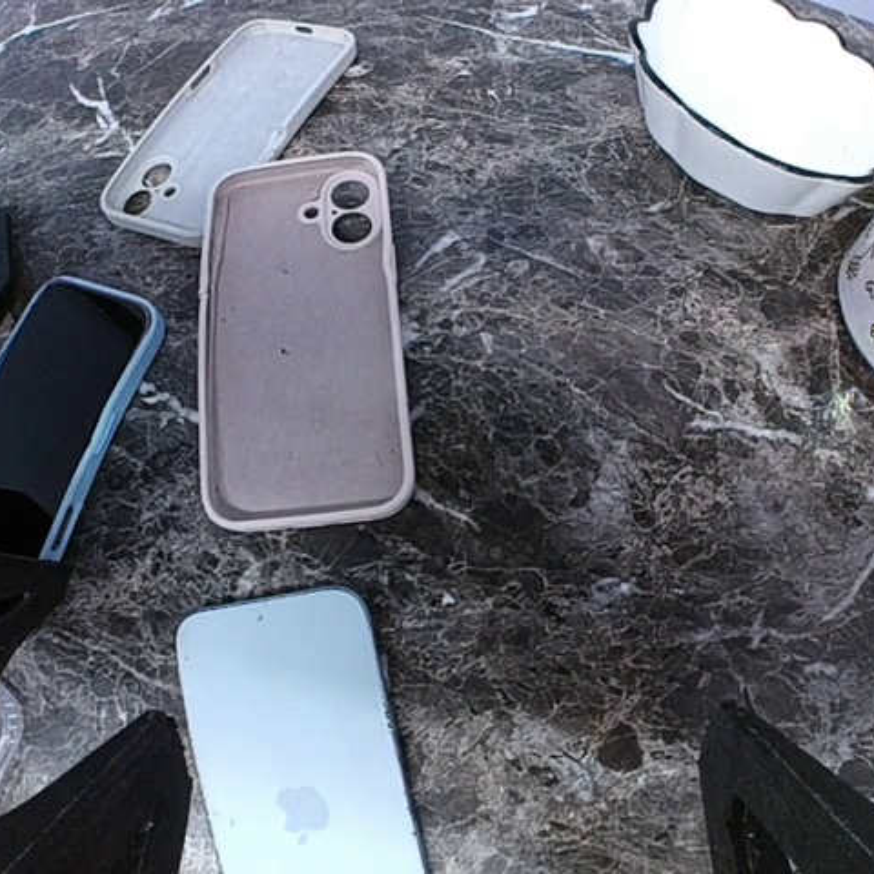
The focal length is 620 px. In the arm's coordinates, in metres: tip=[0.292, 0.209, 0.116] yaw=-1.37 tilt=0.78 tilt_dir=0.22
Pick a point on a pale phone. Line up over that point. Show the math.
Pale phone: at (288, 714)
Where the gripper would land: (452, 703)
Error right in the image ≈ -0.054 m
Error up in the image ≈ -0.005 m
Image right, in the arm's axes = (cos(yaw), sin(yaw)) = (cos(-1.37), sin(-1.37)) = (0.199, -0.980)
Image up, in the arm's axes = (-sin(yaw), cos(yaw)) = (0.980, 0.199)
Move = error right × image right + error up × image up = -0.054 × (0.199, -0.980) + (-0.005) × (0.980, 0.199) = (-0.016, 0.052) m
Goal = tip + move = (0.292, 0.209) + (-0.016, 0.052) = (0.276, 0.261) m
Length of the move = √((-0.016)² + 0.052²) = 0.054 m
Already lined up (within 0.02 m)? 0.054 ≥ 0.02, so no
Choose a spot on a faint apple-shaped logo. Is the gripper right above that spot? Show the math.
Faint apple-shaped logo: at (304, 809)
Where the gripper would land: (452, 703)
Error right in the image ≈ -0.050 m
Error up in the image ≈ -0.038 m
Image right, in the arm's axes = (cos(yaw), sin(yaw)) = (cos(-1.37), sin(-1.37)) = (0.199, -0.980)
Image up, in the arm's axes = (-sin(yaw), cos(yaw)) = (0.980, 0.199)
Move = error right × image right + error up × image up = -0.050 × (0.199, -0.980) + (-0.038) × (0.980, 0.199) = (-0.047, 0.041) m
Goal = tip + move = (0.292, 0.209) + (-0.047, 0.041) = (0.245, 0.250) m
Length of the move = √((-0.047)² + 0.041²) = 0.062 m
Lined up (within 0.02 m)? 0.062 ≥ 0.02, so no
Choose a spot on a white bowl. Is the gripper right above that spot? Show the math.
White bowl: at (785, 141)
Where the gripper would land: (452, 703)
Error right in the image ≈ 0.166 m
Error up in the image ≈ 0.237 m
Image right, in the arm's axes = (cos(yaw), sin(yaw)) = (cos(-1.37), sin(-1.37)) = (0.199, -0.980)
Image up, in the arm's axes = (-sin(yaw), cos(yaw)) = (0.980, 0.199)
Move = error right × image right + error up × image up = 0.166 × (0.199, -0.980) + 0.237 × (0.980, 0.199) = (0.265, -0.116) m
Goal = tip + move = (0.292, 0.209) + (0.265, -0.116) = (0.557, 0.093) m
Length of the move = √(0.265² + (-0.116)²) = 0.289 m
Lined up (within 0.02 m)? 0.289 ≥ 0.02, so no
